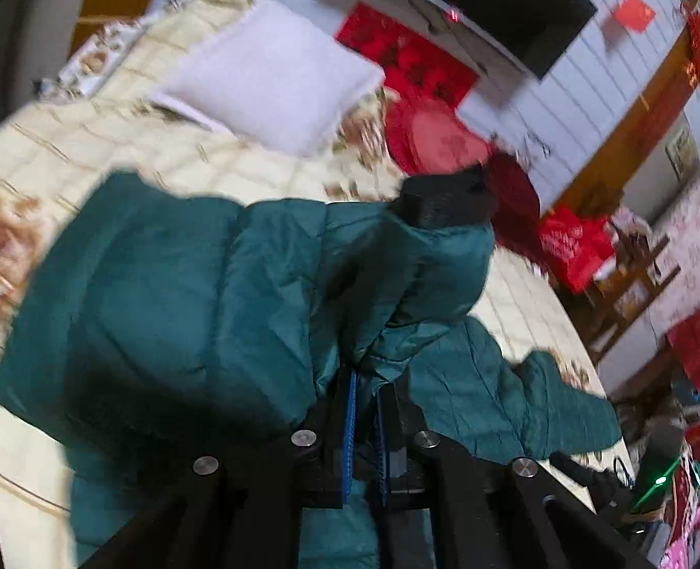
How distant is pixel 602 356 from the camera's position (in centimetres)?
118.7

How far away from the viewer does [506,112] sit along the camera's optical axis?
36.78 inches

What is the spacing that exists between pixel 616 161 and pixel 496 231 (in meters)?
0.852

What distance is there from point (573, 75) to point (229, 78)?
1203 mm

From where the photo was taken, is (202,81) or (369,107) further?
(369,107)

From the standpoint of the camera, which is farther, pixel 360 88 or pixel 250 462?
pixel 360 88

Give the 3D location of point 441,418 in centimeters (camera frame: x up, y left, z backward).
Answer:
(-13.3, -9.0, -28.6)

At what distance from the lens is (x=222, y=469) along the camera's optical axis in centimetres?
6.4

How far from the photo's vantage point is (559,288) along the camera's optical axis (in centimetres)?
111.6

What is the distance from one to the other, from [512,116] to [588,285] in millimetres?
760

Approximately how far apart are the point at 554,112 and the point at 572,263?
62.0 centimetres

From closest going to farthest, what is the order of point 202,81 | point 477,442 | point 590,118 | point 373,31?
point 477,442, point 202,81, point 373,31, point 590,118

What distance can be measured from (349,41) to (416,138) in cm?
38.7

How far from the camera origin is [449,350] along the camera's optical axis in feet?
1.155

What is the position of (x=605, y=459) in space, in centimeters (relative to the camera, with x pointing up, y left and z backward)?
(-34.4, -50.2, -39.9)

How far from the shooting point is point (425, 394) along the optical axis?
29.6cm

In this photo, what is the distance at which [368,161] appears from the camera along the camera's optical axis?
85.0 cm

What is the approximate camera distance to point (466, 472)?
0.197 ft

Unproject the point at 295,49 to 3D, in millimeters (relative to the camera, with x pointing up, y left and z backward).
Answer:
(508, 125, -539)

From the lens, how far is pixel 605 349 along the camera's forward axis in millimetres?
1181

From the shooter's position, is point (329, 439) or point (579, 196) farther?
point (579, 196)

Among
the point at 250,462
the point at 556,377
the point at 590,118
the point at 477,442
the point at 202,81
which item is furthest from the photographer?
the point at 590,118

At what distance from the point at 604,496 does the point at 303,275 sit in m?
0.294
